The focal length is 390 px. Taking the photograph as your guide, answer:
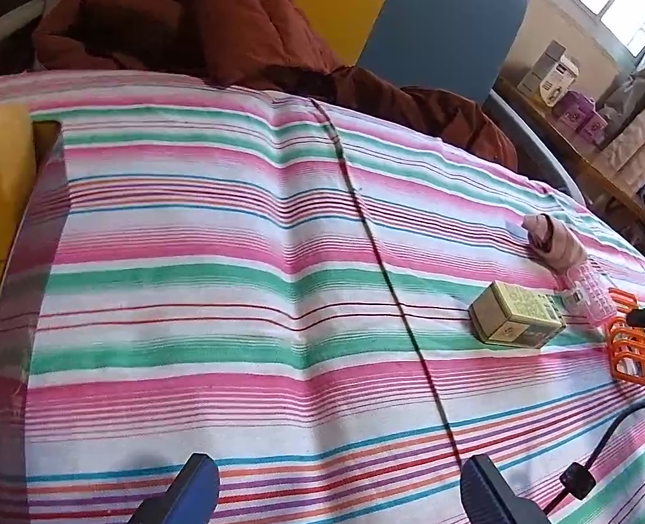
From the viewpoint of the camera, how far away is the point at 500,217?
0.37m

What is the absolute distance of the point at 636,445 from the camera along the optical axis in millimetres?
234

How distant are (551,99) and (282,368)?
1365 millimetres

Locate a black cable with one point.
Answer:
(577, 481)

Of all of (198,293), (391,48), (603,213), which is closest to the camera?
(198,293)

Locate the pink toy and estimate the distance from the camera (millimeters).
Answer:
[557, 240], 339 millimeters

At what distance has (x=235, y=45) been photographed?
1.085 feet

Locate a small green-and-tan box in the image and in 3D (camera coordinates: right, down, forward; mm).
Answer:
[516, 314], at (121, 28, 223)

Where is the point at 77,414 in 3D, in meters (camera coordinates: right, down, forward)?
(-0.099, 0.055, 0.126)

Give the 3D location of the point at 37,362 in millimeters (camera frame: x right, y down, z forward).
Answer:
(-124, 35, 133)

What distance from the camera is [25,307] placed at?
12.7cm

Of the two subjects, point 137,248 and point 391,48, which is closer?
point 137,248

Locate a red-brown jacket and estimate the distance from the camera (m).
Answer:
(233, 34), 0.330 m

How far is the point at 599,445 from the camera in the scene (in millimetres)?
207

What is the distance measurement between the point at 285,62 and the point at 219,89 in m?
0.07

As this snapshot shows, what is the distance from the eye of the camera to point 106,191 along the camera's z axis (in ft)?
0.69

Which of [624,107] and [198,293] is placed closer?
[198,293]

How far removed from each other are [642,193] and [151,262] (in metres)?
1.97

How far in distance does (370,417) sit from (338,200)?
0.511 ft

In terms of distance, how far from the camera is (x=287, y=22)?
0.36 m

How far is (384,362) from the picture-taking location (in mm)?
195
